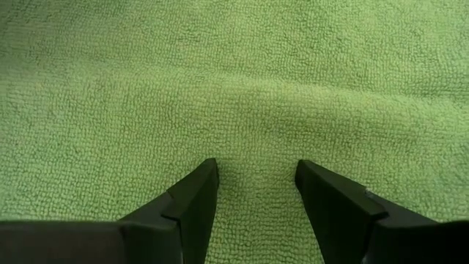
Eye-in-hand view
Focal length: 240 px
**Question:** In the eye-in-hand camera, how far vertically is the green cloth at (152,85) from the gripper's approach line?
**Answer:** up 3.6 cm

**Question:** How far ahead of the fingertips, along the approach axis, is the green cloth?
**Answer:** about 3.3 cm

**Question:** Compute the lateral displacement of the green cloth from the center of the fingertips.
**Answer:** left 5.6 cm

